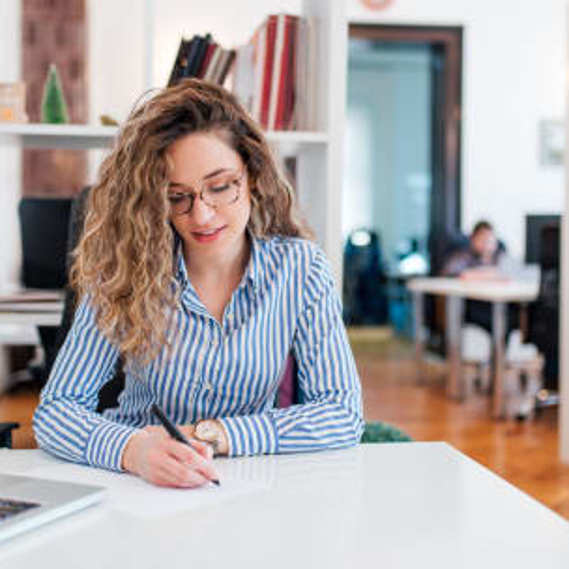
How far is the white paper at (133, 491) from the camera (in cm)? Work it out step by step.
Edges: (29, 473), (259, 490)
Real span ≈ 25.9 cm
Span in pixels = √((259 - 29)² + (490 - 473)²) = 231 px
Focal length ≈ 890 px
Distance = focal length × real span / span in pixels = 890 × 25.9 / 231 = 99.8 cm
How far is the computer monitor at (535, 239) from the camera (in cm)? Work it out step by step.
Edges: (537, 213), (537, 264)
Real span ≈ 30.2 cm
Span in pixels = 264 - 213 = 51 px
Distance = focal length × real span / span in pixels = 890 × 30.2 / 51 = 527.0 cm
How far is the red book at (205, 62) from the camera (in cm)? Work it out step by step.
Edges: (213, 42), (198, 78)
Real span ≈ 10.1 cm
Span in pixels = √((213 - 198)² + (78 - 42)²) = 39 px
Distance = focal length × real span / span in pixels = 890 × 10.1 / 39 = 230.5 cm
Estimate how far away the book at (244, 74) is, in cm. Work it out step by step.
Edges: (250, 43), (247, 110)
Real span ≈ 17.1 cm
Span in pixels = √((250 - 247)² + (110 - 43)²) = 67 px
Distance = focal length × real span / span in pixels = 890 × 17.1 / 67 = 227.1 cm
